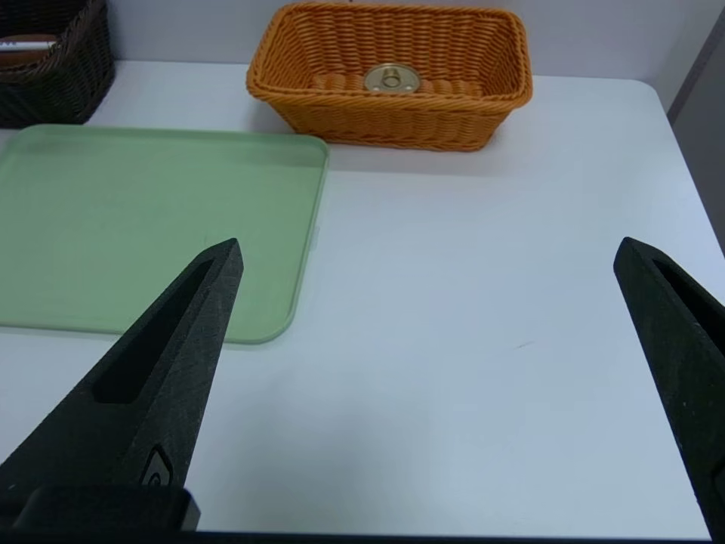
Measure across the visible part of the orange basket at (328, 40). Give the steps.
True size ≈ 29.1 cm
Edges: (249, 71), (531, 81)
Apparent size = √((531 − 249)² + (81 − 71)²) = 282 px
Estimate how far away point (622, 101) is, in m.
0.615
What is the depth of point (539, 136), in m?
0.576
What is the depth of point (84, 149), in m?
0.565
